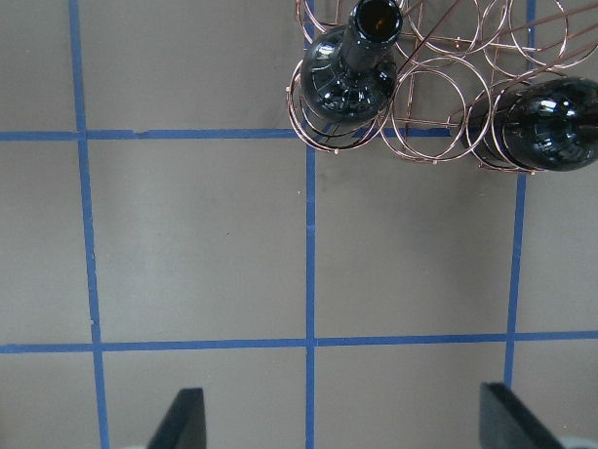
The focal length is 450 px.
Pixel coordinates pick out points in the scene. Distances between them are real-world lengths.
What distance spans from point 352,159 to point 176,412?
40.0cm

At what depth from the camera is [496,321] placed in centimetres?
52.6

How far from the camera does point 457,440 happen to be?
0.549m

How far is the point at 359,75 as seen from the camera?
0.966ft

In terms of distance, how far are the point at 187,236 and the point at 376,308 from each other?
23.0cm

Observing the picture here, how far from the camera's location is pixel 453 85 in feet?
1.486

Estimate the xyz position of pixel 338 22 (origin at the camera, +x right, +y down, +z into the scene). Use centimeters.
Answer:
(4.1, -21.2, 47.5)

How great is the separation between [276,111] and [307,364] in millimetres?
292

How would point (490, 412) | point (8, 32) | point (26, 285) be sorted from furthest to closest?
point (26, 285), point (8, 32), point (490, 412)

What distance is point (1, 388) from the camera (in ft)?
1.730

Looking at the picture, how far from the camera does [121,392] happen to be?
1.742 feet

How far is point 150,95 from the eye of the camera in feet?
1.580

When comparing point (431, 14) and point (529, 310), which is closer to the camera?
point (431, 14)

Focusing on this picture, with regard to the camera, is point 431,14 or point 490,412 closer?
point 490,412

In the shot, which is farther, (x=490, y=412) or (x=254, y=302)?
(x=254, y=302)

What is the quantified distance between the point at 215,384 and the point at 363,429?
0.615ft

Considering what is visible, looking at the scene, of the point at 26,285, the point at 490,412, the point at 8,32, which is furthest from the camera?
the point at 26,285

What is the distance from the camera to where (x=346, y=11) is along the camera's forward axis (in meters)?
0.473

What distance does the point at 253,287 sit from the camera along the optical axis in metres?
0.515

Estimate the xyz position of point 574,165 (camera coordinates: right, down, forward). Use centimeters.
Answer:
(21.0, -4.5, 33.8)

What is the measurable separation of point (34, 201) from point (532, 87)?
50.3cm

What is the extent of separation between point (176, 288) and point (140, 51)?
25.8 cm

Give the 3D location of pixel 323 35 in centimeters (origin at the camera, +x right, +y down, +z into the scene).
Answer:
(1.7, -13.3, 31.7)
